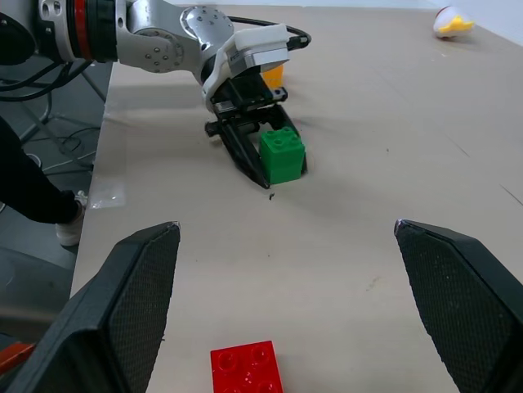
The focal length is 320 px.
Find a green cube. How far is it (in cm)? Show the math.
Position in the image: (282, 155)
Opposite edges: (277, 130), (289, 180)
Size in the image = √((289 − 277)² + (180 − 130)²) = 51 px
True size ≈ 4.8 cm
Depth = focal length × true size ÷ size in the image = 320 × 4.8 ÷ 51 = 30.1 cm
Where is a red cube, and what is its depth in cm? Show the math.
Position in the image: (248, 370)
Opposite edges: (212, 371), (278, 366)
Size in the image = √((278 − 212)² + (371 − 366)²) = 66 px
True size ≈ 3.2 cm
Depth = focal length × true size ÷ size in the image = 320 × 3.2 ÷ 66 = 15.5 cm
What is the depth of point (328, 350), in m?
0.20
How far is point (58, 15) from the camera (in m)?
0.27
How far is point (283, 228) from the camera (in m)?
0.27
